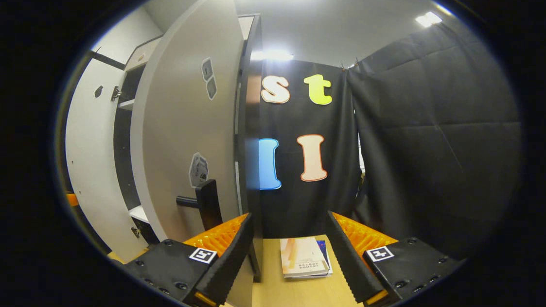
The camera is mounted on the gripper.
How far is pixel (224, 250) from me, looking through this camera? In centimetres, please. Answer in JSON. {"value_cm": 8.0}
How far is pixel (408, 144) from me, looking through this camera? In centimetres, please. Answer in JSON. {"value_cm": 49.9}
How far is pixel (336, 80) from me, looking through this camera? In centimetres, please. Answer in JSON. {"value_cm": 96.6}
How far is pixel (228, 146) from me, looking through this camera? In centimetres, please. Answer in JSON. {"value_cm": 27.7}
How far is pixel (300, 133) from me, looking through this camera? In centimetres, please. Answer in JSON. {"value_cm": 88.1}
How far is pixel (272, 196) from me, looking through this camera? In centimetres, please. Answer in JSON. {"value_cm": 82.0}
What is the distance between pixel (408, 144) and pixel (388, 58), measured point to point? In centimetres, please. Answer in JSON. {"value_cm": 56.6}
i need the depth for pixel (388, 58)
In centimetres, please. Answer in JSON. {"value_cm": 51.0}
